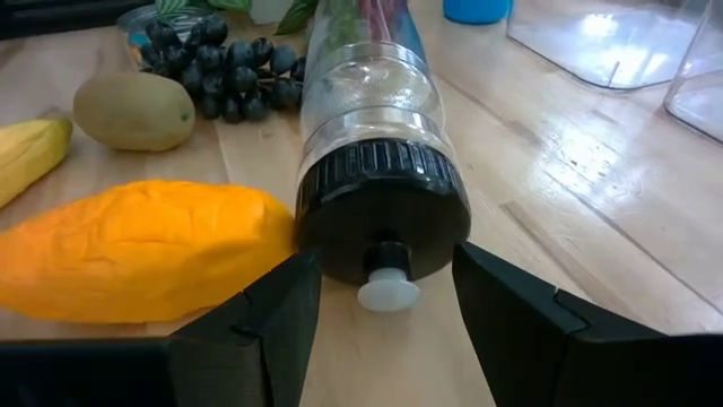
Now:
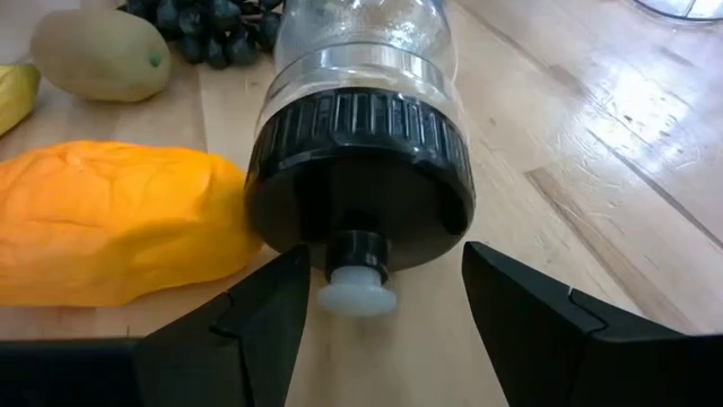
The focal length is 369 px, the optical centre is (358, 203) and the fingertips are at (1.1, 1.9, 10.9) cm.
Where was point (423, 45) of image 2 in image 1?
[419, 105]
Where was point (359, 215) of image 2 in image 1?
[388, 230]
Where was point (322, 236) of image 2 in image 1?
[359, 248]
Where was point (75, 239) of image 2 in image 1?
[164, 255]
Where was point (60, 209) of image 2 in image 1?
[151, 232]
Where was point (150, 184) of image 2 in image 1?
[221, 212]
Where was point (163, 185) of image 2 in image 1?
[230, 213]
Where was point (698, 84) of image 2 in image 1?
[623, 137]
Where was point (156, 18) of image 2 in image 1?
[182, 81]
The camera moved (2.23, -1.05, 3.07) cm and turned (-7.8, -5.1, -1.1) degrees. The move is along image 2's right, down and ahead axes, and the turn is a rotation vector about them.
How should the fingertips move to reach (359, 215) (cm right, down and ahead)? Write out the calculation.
Match in image 1: (388, 230)
Lens distortion: small
With the camera's turn undone = (388, 230) rotated by (7.8, 5.1, 1.1) degrees = (421, 181)
Disparity in x = 421 − 359 = 62 px
Pixels from centre = 421 − 358 = 63 px
Depth = (focal length × move right − pixels from centre × move ahead) ÷ disparity = (369 × 2.23 − 63 × 3.07) ÷ 62 = (822.87 − 193.41) ÷ 62 = 629.46 ÷ 62 = 10.2 cm
Right of the camera = (x − centre x) × depth ÷ focal length = (359 − 358) × 10.2 ÷ 369 = 0.0 cm
Down from the camera = (y − centre y) × depth ÷ focal length = (215 − 203) × 10.2 ÷ 369 = 0.3 cm
From the fingertips = (right, down, depth) − fingertips = (0.0, 0.3, 10.2) − (1.1, 1.9, 10.9) = (-1.1, -1.6, -0.7) cm
Would the fingertips close on that exact spot? maybe
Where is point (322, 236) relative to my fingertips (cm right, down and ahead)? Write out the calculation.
Match in image 1: (359, 248)
Lens distortion: small
With the camera's turn undone = (359, 248) rotated by (7.8, 5.1, 1.1) degrees = (391, 198)
Disparity in x = 391 − 322 = 69 px
Pixels from centre = 391 − 358 = 33 px
Depth = (focal length × move right − pixels from centre × move ahead) ÷ disparity = (369 × 2.23 − 33 × 3.07) ÷ 69 = (822.87 − 101.31) ÷ 69 = 721.56 ÷ 69 = 10.5 cm
Right of the camera = (x − centre x) × depth ÷ focal length = (322 − 358) × 10.5 ÷ 369 = -1.0 cm
Down from the camera = (y − centre y) × depth ÷ focal length = (236 − 203) × 10.5 ÷ 369 = 0.9 cm
From the fingertips = (right, down, depth) − fingertips = (-1.0, 0.9, 10.5) − (1.1, 1.9, 10.9) = (-2.1, -1.0, -0.4) cm
Would the fingertips close on that exact spot? maybe
